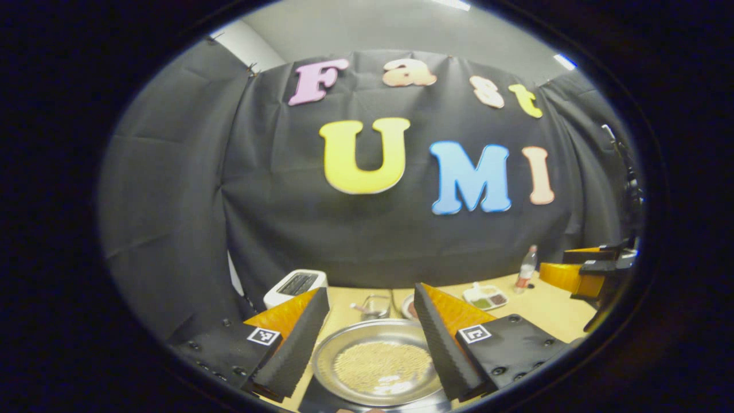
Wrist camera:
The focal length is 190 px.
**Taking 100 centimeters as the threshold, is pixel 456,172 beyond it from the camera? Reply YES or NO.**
NO

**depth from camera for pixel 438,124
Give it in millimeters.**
686 millimeters

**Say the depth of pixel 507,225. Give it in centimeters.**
65.7 centimeters

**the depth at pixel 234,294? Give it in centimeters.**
73.5 centimeters

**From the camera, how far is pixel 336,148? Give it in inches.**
27.8 inches

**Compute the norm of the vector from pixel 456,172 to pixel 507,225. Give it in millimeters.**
375 millimeters

